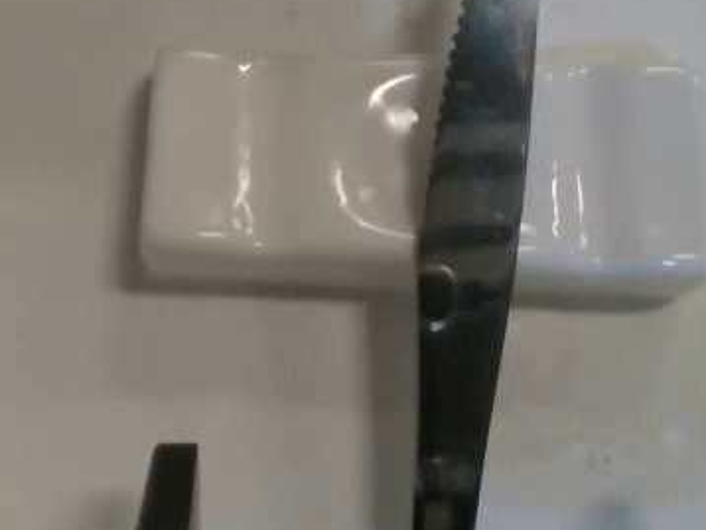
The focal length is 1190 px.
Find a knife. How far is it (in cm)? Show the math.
Location: (470, 221)
Endpoints: (416, 250), (516, 264)
Size in the image = sqrt((516 - 416)^2 + (264 - 250)^2) = 101 px
Physical size: about 1.7 cm
Depth = focal length * physical size / size in the image = 1190 * 1.7 / 101 = 20.0 cm
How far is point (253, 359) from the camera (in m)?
0.211
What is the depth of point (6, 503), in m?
0.205
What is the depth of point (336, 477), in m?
0.208
